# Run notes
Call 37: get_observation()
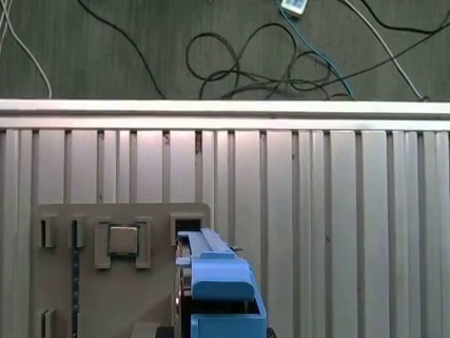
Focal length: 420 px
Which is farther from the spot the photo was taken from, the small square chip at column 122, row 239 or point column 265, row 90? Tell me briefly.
Point column 265, row 90 sits farther back.
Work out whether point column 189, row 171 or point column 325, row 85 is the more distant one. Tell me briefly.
Point column 325, row 85, it's more distant.
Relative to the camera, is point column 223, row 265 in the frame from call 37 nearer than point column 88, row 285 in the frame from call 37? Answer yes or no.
Yes
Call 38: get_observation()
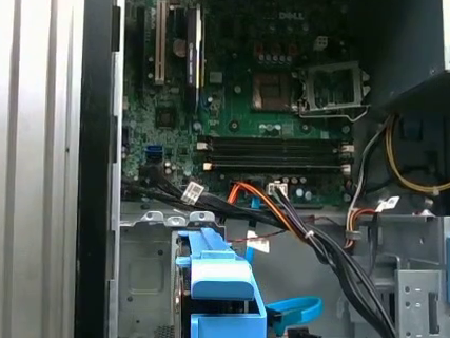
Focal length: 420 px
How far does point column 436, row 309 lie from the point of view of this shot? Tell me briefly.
0.300 m or so.
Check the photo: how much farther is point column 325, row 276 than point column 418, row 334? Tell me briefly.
Estimated 0.166 m.
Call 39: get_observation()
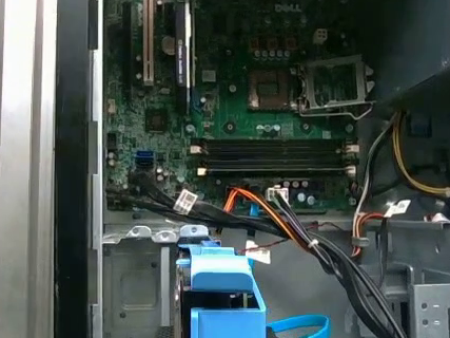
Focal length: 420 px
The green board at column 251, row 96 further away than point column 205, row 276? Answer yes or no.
Yes
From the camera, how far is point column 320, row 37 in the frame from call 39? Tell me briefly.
0.430 m.
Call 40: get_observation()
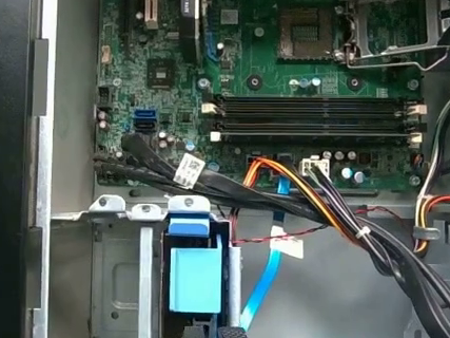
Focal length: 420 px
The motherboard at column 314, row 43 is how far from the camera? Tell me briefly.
The motherboard at column 314, row 43 sits about 0.331 m away.
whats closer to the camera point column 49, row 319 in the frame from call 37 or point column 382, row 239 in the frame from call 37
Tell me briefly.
Should be point column 49, row 319 in the frame from call 37.
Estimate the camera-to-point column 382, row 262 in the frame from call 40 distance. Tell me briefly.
It's roughly 0.259 m from the lens.
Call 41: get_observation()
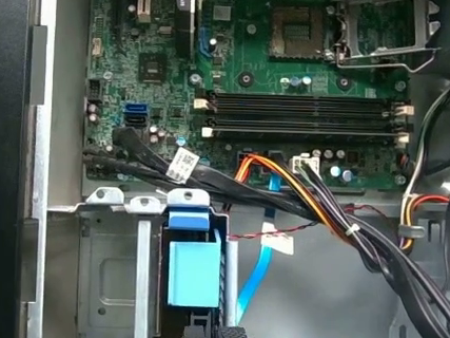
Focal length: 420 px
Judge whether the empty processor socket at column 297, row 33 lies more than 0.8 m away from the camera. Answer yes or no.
No
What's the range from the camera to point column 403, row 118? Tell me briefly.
0.322 m or so.
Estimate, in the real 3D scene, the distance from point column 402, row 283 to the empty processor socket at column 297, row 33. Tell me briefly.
Straight line: 0.198 m.
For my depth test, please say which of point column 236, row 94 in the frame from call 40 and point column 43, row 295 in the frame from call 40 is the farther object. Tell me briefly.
The farther one is point column 236, row 94 in the frame from call 40.
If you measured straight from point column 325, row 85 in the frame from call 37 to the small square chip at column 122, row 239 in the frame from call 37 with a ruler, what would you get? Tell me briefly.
1.114 m or so.
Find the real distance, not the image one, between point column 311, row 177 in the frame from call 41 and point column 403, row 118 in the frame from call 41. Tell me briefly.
It comes to 0.092 m.
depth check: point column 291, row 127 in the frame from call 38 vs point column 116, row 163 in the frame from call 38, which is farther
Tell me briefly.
Point column 291, row 127 in the frame from call 38 is deeper.
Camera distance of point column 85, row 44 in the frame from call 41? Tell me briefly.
That's 0.316 m.
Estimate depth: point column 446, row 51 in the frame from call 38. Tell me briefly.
That's 0.324 m.
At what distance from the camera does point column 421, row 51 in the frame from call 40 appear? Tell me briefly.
Roughly 0.313 m.
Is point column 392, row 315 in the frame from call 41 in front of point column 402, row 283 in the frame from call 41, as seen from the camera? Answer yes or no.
No
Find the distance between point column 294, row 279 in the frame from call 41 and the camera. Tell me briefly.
I'd estimate 0.337 m.
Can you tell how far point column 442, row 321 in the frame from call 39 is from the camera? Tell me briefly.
Looks like 0.269 m.
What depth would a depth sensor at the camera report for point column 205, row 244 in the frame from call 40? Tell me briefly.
Depth: 0.180 m.
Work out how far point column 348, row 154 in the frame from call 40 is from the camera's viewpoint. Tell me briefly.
The camera is 0.314 m from point column 348, row 154 in the frame from call 40.
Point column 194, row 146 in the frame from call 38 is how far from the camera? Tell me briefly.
Approximately 0.439 m.
